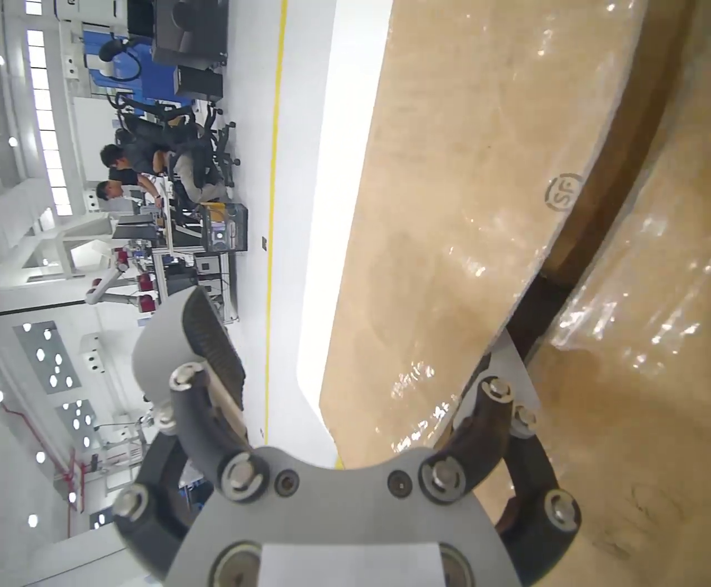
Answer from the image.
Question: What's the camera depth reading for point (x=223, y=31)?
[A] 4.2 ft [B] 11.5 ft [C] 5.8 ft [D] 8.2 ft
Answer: [D] 8.2 ft

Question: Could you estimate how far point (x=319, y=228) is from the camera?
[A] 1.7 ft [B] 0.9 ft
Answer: [A] 1.7 ft

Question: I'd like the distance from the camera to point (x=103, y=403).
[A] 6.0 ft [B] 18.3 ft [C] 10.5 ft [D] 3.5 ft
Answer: [B] 18.3 ft

